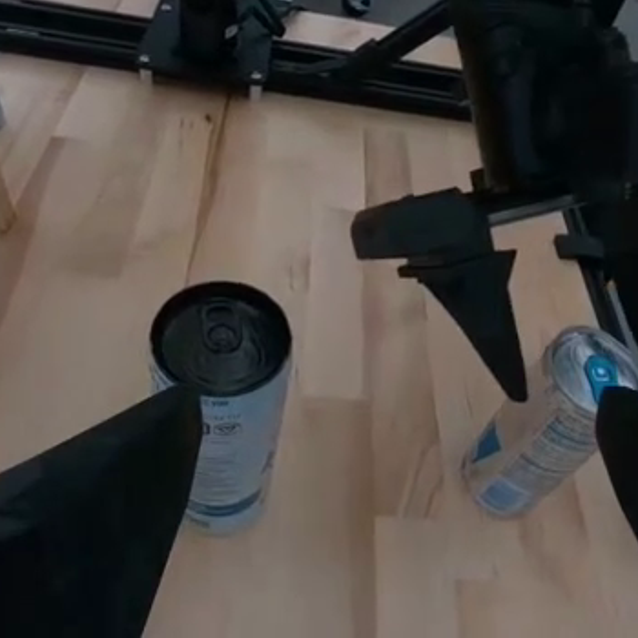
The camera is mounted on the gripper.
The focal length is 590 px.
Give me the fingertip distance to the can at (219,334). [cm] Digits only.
13.8
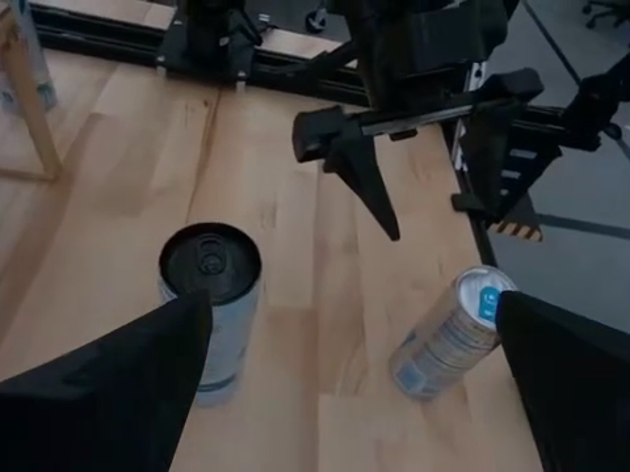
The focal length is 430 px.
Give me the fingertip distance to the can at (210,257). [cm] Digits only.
14.3
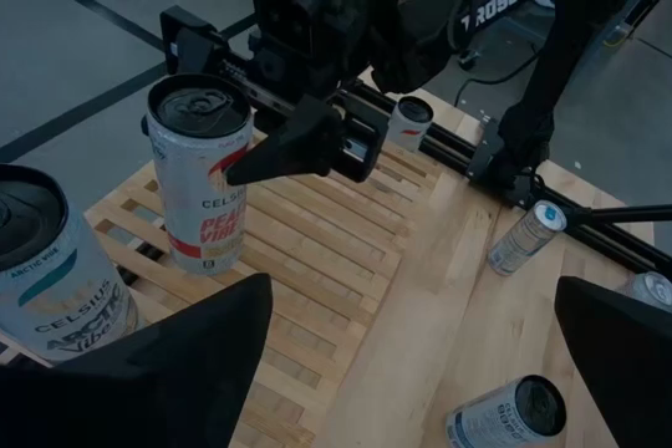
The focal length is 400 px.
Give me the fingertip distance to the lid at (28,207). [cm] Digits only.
17.4
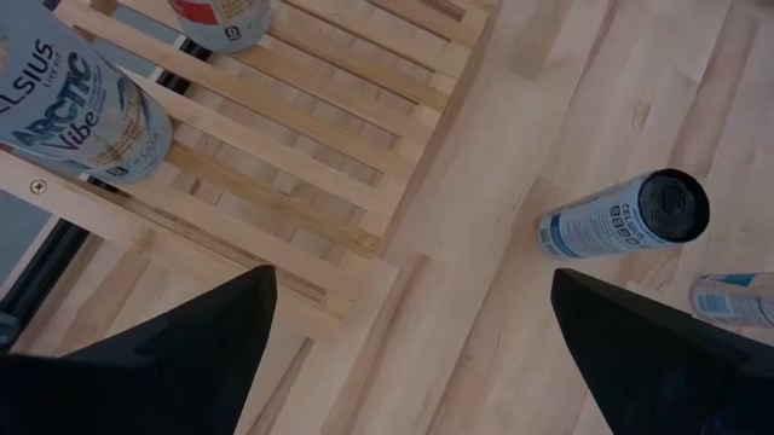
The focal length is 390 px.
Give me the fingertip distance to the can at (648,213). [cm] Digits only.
24.2
